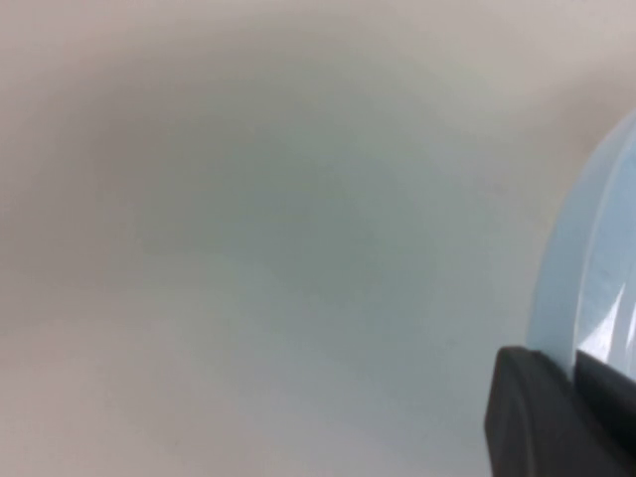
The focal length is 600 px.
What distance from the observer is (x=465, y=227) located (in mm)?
263

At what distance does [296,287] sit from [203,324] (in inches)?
1.53

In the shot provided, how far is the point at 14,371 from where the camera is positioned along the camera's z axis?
0.193 meters

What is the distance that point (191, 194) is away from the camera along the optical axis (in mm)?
234

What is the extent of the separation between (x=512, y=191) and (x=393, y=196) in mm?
59

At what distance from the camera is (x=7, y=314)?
19.9cm

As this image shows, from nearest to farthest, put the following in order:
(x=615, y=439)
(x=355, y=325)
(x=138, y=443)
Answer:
(x=615, y=439) → (x=138, y=443) → (x=355, y=325)

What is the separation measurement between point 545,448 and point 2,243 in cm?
18.8

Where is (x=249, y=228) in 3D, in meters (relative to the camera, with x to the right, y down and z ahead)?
(-0.028, -0.006, 0.237)

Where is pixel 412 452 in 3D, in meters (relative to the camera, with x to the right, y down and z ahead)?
(0.034, 0.077, 0.224)

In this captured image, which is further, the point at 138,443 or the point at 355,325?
the point at 355,325

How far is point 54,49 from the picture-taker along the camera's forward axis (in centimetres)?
24.2

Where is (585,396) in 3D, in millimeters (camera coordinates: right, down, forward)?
(44, 25, 101)

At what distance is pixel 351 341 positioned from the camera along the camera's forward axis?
0.233m

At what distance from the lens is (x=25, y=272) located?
0.676 ft

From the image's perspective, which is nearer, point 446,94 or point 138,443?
point 138,443

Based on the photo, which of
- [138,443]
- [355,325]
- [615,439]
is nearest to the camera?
[615,439]

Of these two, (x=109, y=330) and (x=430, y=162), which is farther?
(x=430, y=162)

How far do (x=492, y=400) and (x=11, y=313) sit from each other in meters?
0.157

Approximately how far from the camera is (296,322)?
0.751ft

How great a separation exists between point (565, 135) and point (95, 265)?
21.9cm

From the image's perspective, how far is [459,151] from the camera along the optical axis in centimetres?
26.8
